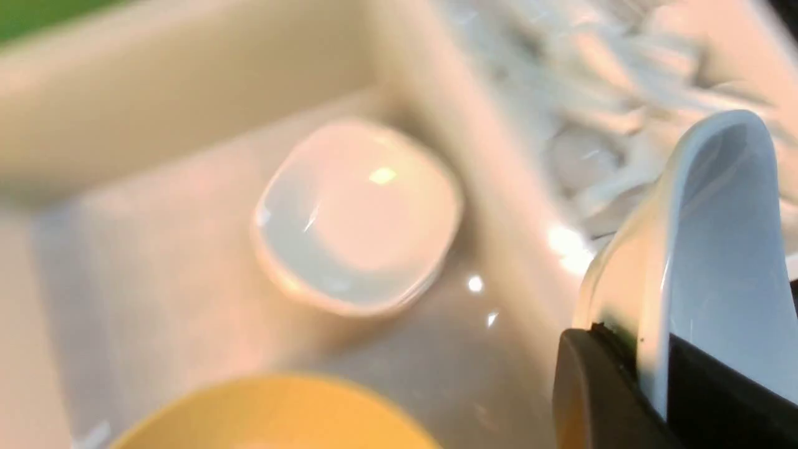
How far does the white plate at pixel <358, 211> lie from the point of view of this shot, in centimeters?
38.5 centimeters

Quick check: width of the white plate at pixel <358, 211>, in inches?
5.0 inches

